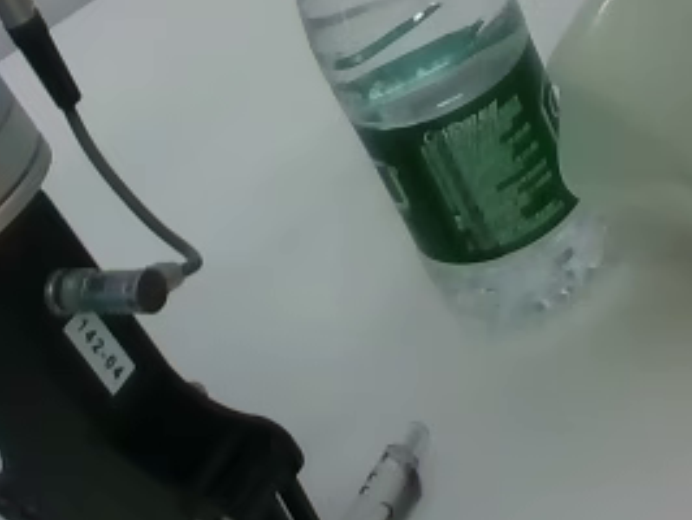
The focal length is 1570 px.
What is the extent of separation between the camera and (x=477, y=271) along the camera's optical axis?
0.477m

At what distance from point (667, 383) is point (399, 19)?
0.127 meters

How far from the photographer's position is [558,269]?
0.480 metres

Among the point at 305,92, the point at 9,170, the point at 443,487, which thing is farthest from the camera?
the point at 305,92

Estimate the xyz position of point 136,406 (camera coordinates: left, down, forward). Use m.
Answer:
(0.047, 0.033, 0.356)

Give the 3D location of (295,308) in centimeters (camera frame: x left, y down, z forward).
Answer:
(1.8, 1.7, 55.0)

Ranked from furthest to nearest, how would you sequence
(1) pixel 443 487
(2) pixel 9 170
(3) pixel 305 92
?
(3) pixel 305 92
(1) pixel 443 487
(2) pixel 9 170

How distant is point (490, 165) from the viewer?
45.3cm

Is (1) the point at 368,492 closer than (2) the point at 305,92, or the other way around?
(1) the point at 368,492

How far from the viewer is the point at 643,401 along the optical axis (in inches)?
17.37

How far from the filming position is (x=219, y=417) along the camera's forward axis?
364 millimetres

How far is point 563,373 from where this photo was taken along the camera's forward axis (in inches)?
18.30

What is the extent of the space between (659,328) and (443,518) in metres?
0.086

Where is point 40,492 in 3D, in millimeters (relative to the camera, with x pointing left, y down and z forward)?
(71, 54, 365)

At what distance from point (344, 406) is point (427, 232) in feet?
0.209

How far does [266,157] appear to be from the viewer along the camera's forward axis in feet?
2.104

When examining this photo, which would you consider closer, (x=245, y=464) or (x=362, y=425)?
(x=245, y=464)

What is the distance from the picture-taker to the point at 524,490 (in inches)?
17.15

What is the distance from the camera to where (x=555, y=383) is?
46.3 cm

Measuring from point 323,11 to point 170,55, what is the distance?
329mm

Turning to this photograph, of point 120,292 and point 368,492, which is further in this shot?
point 368,492

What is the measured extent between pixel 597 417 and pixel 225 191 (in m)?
0.235

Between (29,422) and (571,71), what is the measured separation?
220 millimetres
